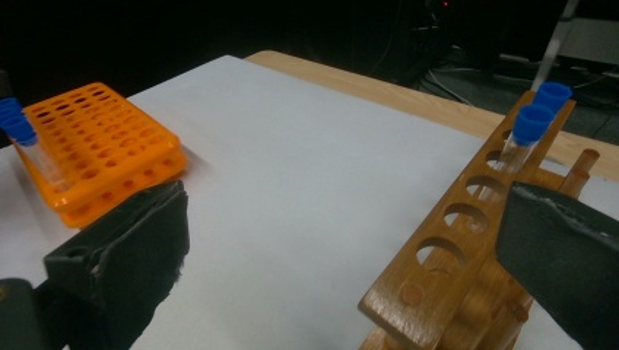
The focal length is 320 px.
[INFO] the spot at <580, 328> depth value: 63 mm
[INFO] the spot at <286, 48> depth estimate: 1629 mm
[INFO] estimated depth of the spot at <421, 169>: 327 mm
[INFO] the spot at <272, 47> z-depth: 1555 mm
